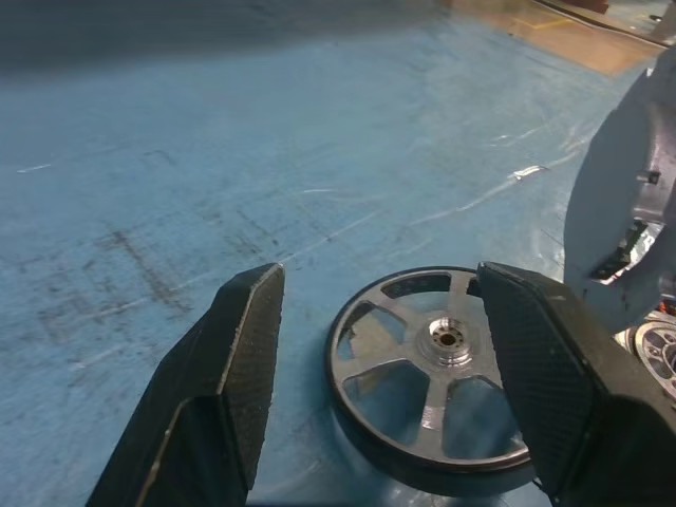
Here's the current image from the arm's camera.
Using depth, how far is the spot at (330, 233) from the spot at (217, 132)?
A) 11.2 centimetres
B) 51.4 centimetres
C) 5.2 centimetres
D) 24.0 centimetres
A
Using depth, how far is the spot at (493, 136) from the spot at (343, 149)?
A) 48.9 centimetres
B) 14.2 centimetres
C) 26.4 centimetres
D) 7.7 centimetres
B
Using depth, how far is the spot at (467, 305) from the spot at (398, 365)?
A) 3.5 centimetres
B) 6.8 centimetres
A
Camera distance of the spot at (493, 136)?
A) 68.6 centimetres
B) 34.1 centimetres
B
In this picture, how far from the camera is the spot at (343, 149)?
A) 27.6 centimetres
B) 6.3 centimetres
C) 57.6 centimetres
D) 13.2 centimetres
A
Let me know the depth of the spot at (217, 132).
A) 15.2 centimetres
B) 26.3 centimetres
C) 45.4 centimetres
B
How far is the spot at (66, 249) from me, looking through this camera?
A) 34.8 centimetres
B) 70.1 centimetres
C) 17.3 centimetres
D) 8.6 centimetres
C
